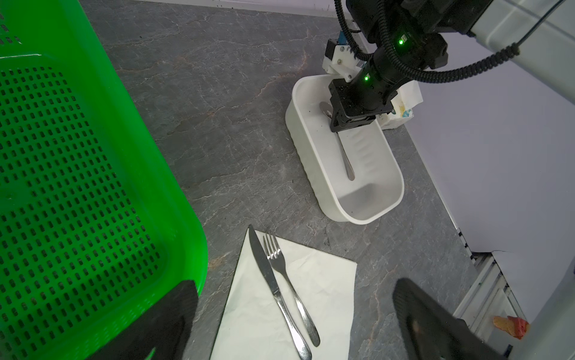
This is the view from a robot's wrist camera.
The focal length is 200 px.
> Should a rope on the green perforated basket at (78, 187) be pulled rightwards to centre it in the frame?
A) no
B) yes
B
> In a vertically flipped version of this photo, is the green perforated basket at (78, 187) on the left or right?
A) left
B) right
A
